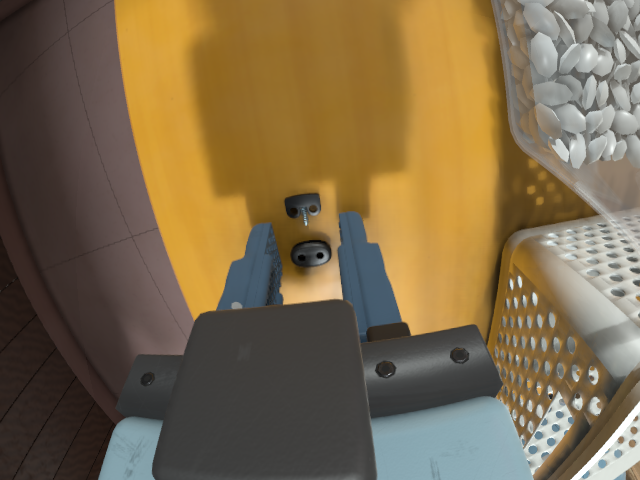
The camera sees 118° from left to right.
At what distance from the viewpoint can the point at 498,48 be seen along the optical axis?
0.399 ft

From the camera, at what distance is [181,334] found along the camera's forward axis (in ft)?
2.82

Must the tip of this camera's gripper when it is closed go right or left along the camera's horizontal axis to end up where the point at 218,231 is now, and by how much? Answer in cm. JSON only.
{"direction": "left", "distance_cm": 5.0}

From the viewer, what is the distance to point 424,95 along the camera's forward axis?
5.29 inches

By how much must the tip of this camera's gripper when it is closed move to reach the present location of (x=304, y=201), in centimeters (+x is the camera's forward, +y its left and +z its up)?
(-0.5, 0.2, 2.0)

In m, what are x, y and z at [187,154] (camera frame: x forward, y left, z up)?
(0.146, 0.068, 0.044)

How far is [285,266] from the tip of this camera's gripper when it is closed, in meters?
0.02

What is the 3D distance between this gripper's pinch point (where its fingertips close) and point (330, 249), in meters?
0.01

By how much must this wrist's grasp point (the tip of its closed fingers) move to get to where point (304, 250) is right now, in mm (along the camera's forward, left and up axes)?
(2, 2, -5)

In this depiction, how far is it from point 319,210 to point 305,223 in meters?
0.01

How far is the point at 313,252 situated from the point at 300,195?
0.03 metres

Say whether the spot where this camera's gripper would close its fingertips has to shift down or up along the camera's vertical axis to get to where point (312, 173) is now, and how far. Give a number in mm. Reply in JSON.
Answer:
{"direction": "up", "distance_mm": 33}

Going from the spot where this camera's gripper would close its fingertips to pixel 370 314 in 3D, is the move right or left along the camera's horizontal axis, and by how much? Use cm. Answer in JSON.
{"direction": "right", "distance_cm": 2.1}

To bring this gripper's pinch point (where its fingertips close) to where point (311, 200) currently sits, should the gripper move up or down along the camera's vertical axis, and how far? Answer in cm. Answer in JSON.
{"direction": "up", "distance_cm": 2.0}

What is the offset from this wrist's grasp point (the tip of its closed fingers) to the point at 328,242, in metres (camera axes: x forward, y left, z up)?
(0.008, -0.010, -0.001)

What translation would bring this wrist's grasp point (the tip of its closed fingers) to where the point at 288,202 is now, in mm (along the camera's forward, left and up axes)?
(-5, 10, 19)

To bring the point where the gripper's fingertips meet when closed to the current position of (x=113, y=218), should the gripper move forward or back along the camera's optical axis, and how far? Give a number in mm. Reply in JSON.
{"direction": "forward", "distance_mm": 549}

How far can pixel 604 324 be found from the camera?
0.07m

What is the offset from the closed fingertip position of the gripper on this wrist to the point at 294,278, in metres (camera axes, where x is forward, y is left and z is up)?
(0.017, 0.009, -0.021)
